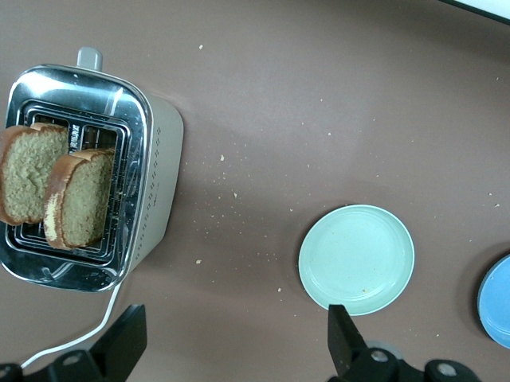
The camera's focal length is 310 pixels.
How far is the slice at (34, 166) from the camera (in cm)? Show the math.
True span ≈ 10.4 cm
Edge pixels: (34, 124), (34, 222)
Apparent span = 222 - 124 = 98 px
Depth = focal length · true span / apparent span = 310 · 10.4 / 98 = 32.9 cm
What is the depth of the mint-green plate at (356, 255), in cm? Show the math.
True span ≈ 19.7 cm
Edge pixels: (302, 245), (411, 272)
Apparent span = √((411 - 302)² + (272 - 245)²) = 112 px
Depth = focal length · true span / apparent span = 310 · 19.7 / 112 = 54.5 cm
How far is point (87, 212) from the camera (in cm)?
32.8
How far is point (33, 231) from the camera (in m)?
0.343
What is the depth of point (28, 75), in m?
0.314
